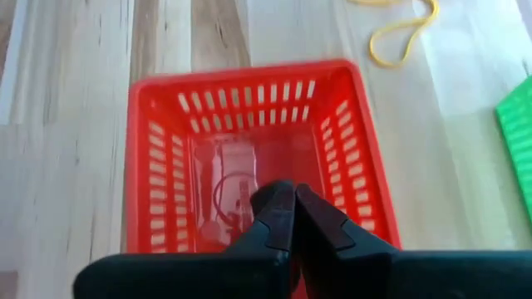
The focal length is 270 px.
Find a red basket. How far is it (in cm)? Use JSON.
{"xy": [158, 149], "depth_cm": 14.1}
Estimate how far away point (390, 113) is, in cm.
19.3
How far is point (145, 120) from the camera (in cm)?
13.1
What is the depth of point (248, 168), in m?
0.176
